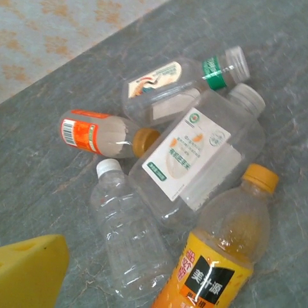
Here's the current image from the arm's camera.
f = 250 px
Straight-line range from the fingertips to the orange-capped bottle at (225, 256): 115 mm.
